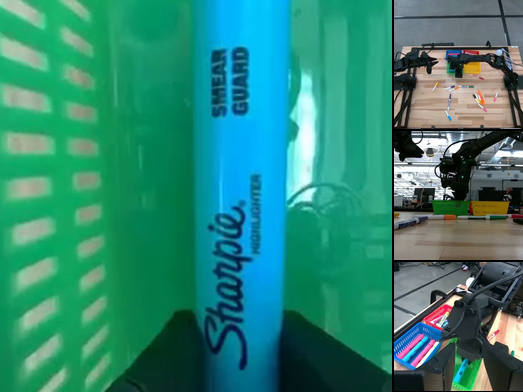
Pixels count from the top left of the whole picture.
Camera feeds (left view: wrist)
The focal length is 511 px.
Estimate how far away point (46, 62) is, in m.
0.119
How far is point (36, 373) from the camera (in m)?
0.129
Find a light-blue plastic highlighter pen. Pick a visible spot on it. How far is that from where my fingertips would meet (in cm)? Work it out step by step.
Where the fingertips would meet: at (237, 326), depth ~ 10.9 cm
Light-blue plastic highlighter pen: at (243, 206), depth ~ 8.9 cm
Ahead = object depth - fingertip depth = 8.9 - 10.9 = -2.0 cm
Right of the fingertips ~ -0.1 cm
Down from the fingertips ~ -2.4 cm
Distance = sqrt(ahead**2 + right**2 + down**2) = sqrt((-2.0)**2 + (-0.1)**2 + (-2.4)**2) = 3.1 cm
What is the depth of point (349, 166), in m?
0.121
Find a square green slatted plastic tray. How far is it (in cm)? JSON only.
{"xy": [77, 192], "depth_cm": 12.3}
